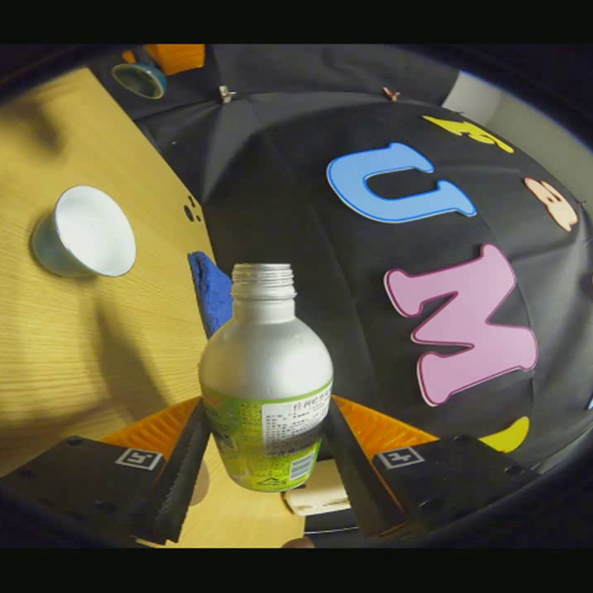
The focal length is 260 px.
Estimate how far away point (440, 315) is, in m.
0.449
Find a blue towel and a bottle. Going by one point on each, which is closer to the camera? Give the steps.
Blue towel: pixel (212, 281), depth: about 46.7 cm
Bottle: pixel (267, 371), depth: about 9.4 cm
Comparison: 9.4 < 46.7
Answer: bottle
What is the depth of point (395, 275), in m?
0.472
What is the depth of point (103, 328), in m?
0.184
